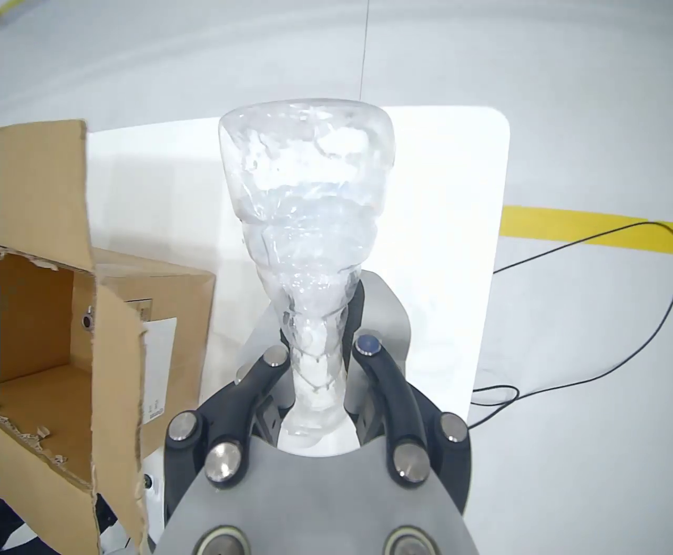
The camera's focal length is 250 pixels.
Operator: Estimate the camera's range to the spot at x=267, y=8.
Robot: About 958 mm.
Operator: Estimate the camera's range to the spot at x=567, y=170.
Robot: About 711 mm.
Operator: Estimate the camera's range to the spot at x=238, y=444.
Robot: About 58 mm.
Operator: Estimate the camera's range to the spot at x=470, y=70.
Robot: About 768 mm.
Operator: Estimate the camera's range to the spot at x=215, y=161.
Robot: About 352 mm.
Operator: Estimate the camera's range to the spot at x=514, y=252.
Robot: About 750 mm.
